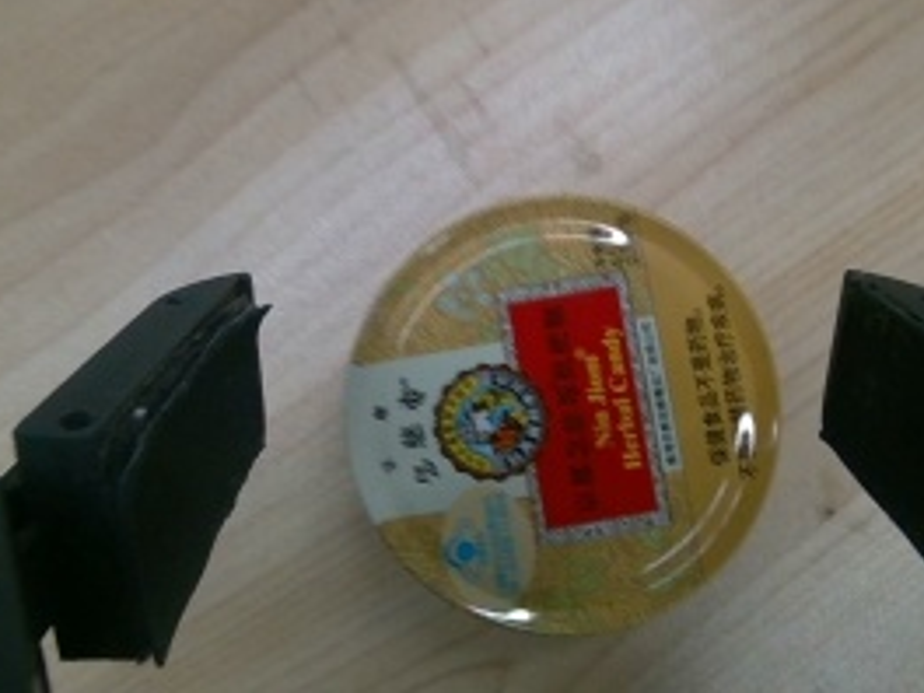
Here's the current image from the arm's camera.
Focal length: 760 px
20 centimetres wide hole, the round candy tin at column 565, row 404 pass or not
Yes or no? yes
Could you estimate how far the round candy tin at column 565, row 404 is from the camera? Maybe 11.5 centimetres.
